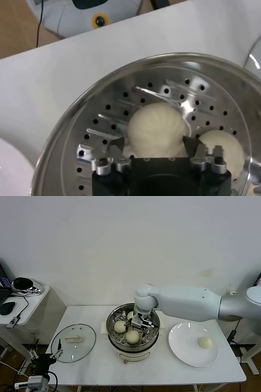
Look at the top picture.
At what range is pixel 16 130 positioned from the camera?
37.1 cm

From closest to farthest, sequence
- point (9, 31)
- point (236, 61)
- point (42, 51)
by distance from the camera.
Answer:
point (42, 51) < point (236, 61) < point (9, 31)

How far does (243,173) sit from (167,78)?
0.628ft

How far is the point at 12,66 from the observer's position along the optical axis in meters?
0.36

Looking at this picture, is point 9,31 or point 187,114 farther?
point 9,31

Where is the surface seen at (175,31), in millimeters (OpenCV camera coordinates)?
(101, -148, 387)

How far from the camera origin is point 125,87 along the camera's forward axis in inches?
9.17

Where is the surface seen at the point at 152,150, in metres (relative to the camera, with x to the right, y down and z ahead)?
(0.029, 0.068, 0.224)

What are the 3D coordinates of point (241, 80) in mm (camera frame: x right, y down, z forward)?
(128, -21, 191)

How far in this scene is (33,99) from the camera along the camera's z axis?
370 millimetres

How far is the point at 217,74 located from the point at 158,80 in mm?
81

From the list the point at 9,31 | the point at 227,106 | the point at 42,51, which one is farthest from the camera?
the point at 9,31

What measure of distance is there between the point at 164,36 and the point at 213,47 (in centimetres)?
12.2

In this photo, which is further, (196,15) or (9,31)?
(9,31)

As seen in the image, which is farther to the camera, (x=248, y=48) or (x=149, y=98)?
(x=248, y=48)

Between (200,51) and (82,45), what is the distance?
10.31 inches

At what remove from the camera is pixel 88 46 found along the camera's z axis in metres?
0.37

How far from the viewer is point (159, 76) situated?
0.777 feet

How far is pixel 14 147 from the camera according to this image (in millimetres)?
350

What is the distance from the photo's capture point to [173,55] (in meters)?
0.17

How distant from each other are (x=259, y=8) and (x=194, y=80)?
336 mm

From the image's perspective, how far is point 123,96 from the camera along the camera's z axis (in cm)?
23.7

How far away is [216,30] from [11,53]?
117.6 cm
